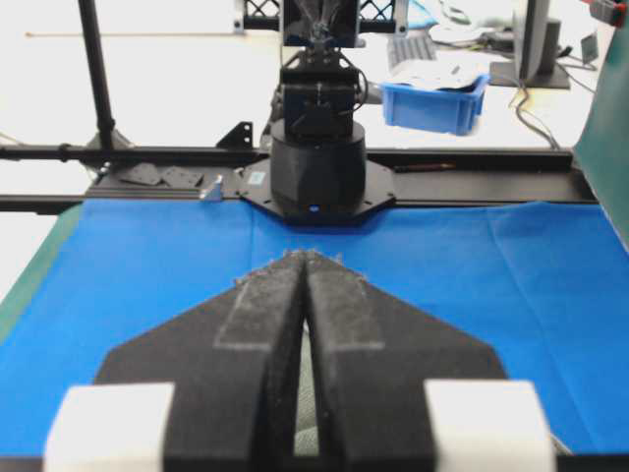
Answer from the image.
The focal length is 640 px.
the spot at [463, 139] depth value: 41.9 in
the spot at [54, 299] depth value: 24.7 in
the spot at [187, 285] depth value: 25.9 in
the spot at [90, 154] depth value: 35.7 in
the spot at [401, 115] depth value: 43.9 in
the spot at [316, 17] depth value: 23.7 in
